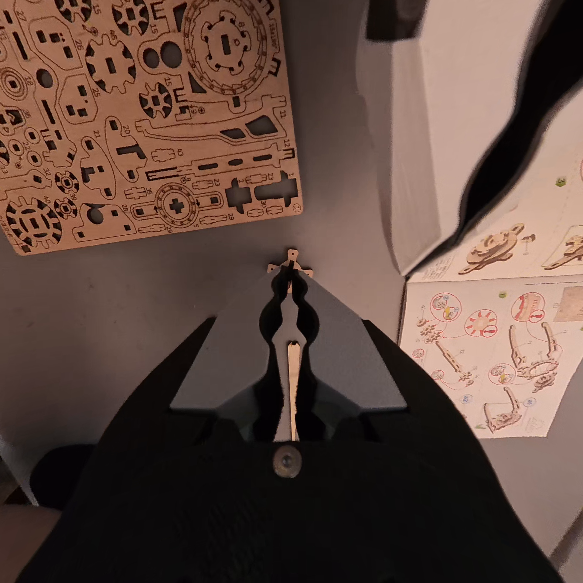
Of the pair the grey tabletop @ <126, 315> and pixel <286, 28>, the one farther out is the grey tabletop @ <126, 315>.
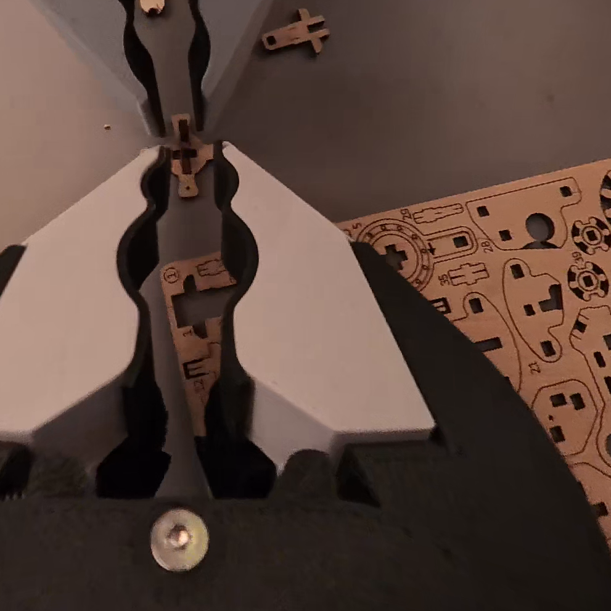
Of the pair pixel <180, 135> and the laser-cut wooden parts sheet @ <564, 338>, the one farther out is the laser-cut wooden parts sheet @ <564, 338>.
